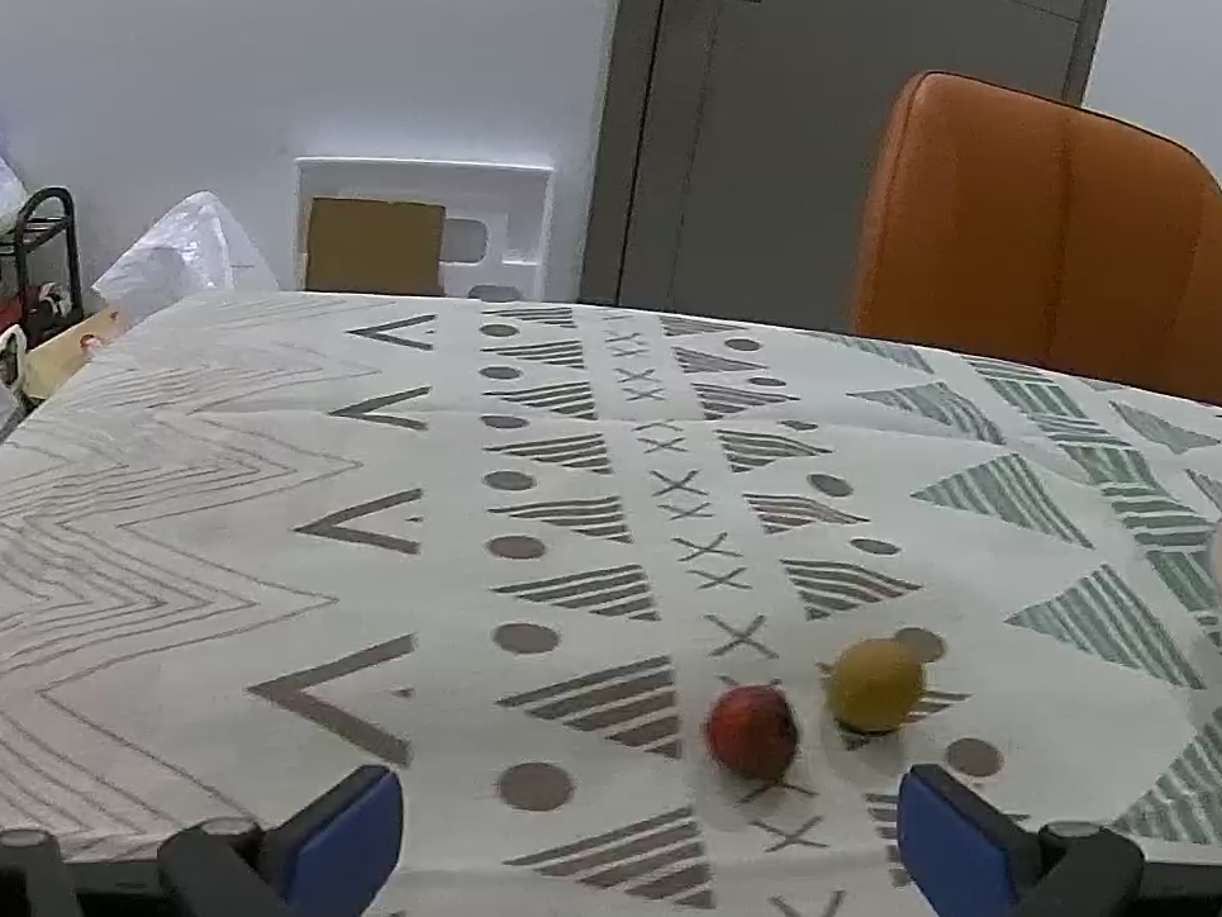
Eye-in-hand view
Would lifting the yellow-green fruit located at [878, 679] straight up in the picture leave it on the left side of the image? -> no
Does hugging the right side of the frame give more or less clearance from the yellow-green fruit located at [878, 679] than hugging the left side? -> less
